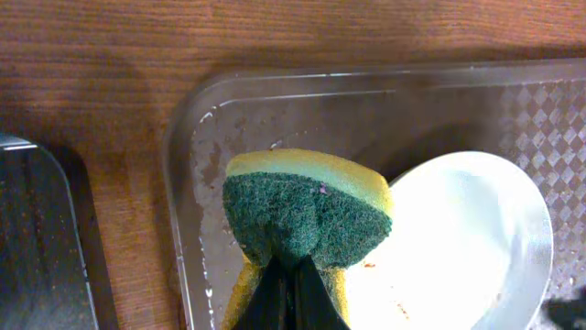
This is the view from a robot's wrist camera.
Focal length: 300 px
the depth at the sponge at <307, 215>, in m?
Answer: 0.085
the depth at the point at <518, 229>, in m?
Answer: 0.255
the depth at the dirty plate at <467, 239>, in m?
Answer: 0.246
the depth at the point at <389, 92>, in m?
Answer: 0.212
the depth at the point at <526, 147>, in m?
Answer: 0.251
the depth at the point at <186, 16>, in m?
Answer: 0.173
